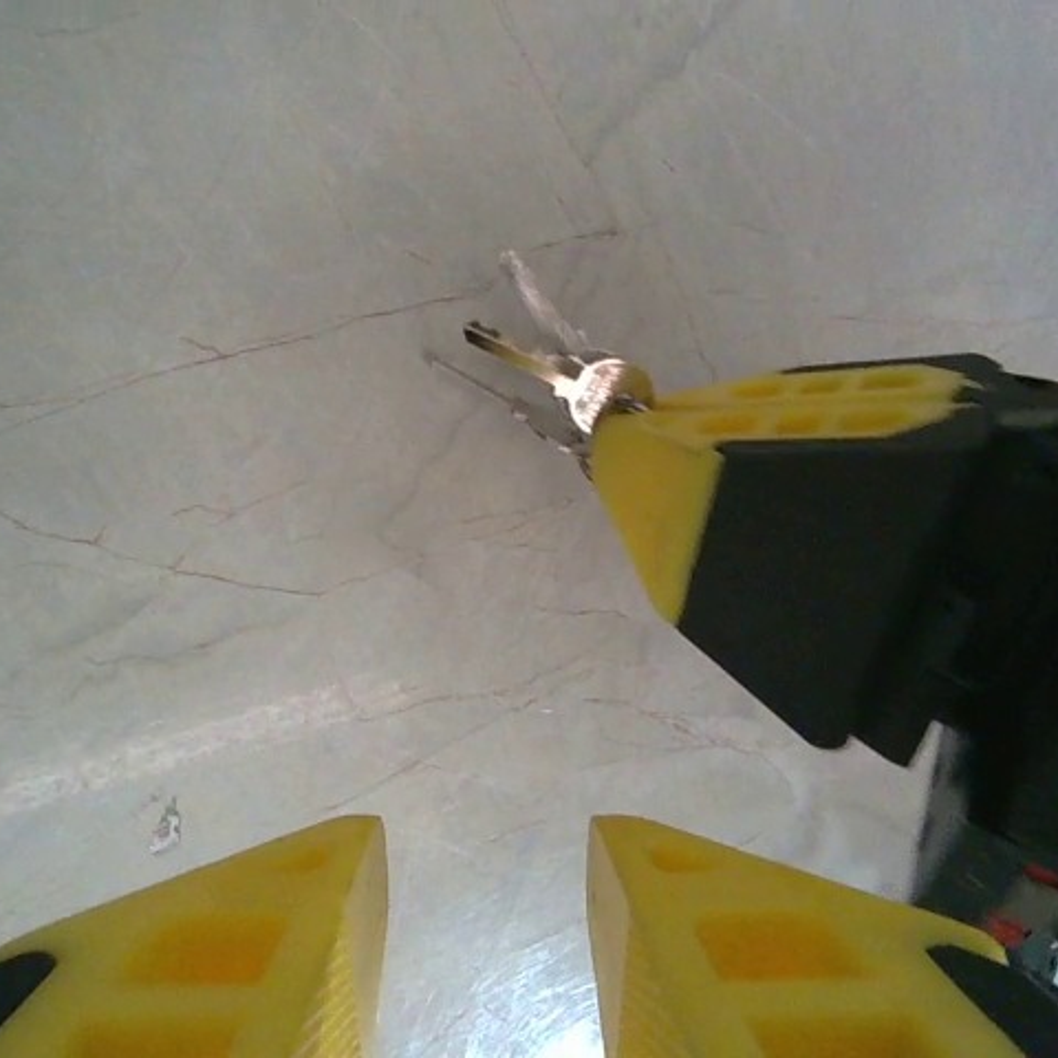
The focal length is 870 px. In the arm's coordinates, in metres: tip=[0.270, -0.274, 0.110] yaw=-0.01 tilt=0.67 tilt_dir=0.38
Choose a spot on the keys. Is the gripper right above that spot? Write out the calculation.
Keys: at (549, 375)
Where the gripper would land: (202, 637)
Error right in the picture ≈ 0.068 m
Error up in the picture ≈ 0.047 m
Picture right, in the arm's axes = (cos(yaw), sin(yaw)) = (cos(-0.01), sin(-0.01)) = (1.000, -0.010)
Picture up, in the arm's axes = (-sin(yaw), cos(yaw)) = (0.010, 1.000)
Move = error right × picture right + error up × picture up = 0.068 × (1.000, -0.010) + 0.047 × (0.010, 1.000) = (0.068, 0.046) m
New position = tip + move = (0.270, -0.274) + (0.068, 0.046) = (0.338, -0.228) m
Length of the move = √(0.068² + 0.046²) = 0.082 m
Lined up (within 0.02 m)? 0.082 ≥ 0.02, so no
